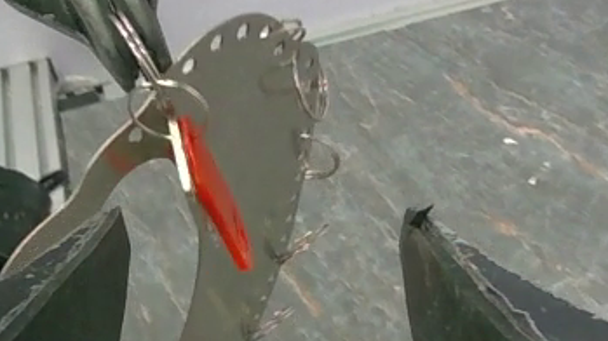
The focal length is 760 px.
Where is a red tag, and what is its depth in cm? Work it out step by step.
Pixel: (211, 190)
Edge pixels: (176, 120), (250, 268)
Size in pixels = sqrt((250 - 176)^2 + (268 - 120)^2) = 165 px
Physical size ≈ 3.6 cm
Depth = focal length * physical size / size in pixels = 760 * 3.6 / 165 = 16.6 cm
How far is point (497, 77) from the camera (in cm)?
71.7
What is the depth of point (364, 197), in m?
0.631
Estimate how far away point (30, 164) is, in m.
0.686
